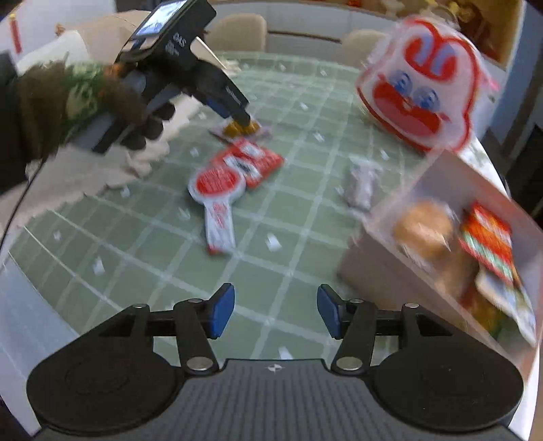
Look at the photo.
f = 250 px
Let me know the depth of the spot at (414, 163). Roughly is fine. About 0.33m from the camera.
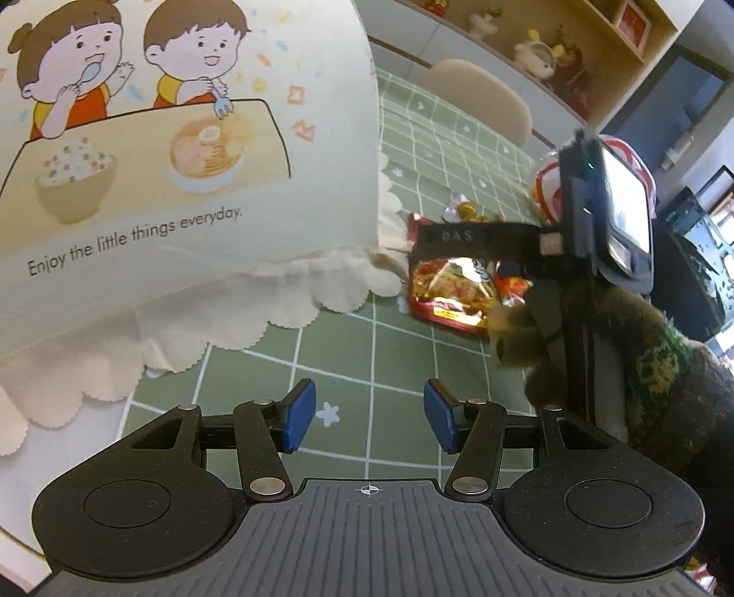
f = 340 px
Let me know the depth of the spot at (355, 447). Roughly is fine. About 0.18m from the camera.
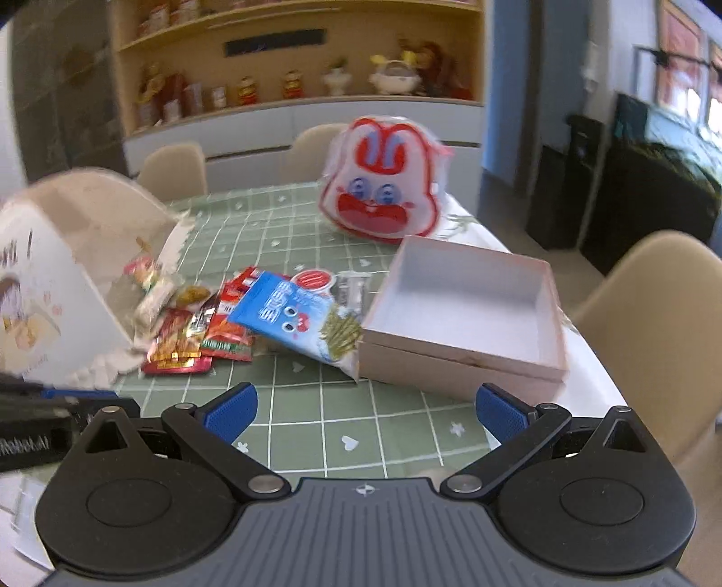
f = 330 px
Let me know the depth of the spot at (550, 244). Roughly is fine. About 2.15m from the camera.
